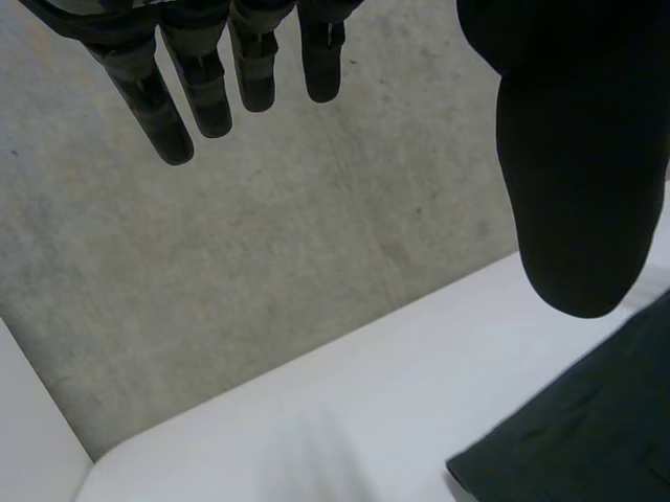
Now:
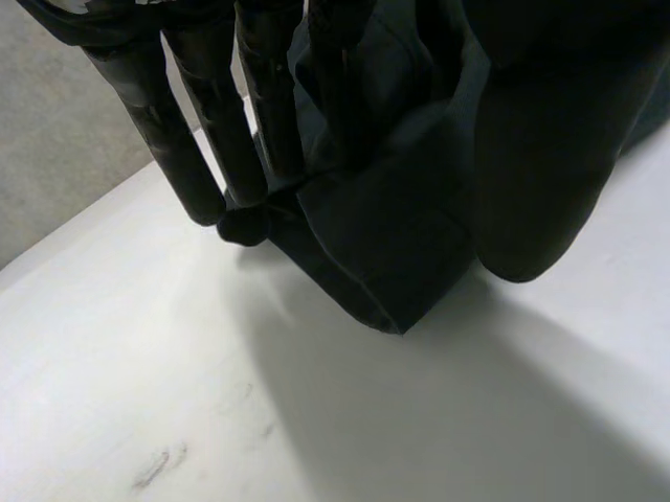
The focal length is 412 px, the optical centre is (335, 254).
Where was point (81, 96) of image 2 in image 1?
[222, 316]
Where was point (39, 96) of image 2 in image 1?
[191, 313]
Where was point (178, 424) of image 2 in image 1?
out of view
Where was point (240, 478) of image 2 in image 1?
out of view
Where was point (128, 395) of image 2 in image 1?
out of view
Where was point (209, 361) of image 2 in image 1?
out of view
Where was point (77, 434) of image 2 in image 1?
out of view
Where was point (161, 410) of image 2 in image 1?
out of view
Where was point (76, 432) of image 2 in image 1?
out of view
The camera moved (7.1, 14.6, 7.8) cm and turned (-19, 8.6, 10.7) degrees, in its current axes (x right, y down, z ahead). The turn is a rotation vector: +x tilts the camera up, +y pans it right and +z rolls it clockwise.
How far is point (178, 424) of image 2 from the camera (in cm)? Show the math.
In image 1: out of view, so can't triangulate
Estimated depth ≈ 17.7 cm
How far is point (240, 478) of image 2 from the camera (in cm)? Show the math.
In image 1: out of view, so can't triangulate
Estimated depth ≈ 14.4 cm
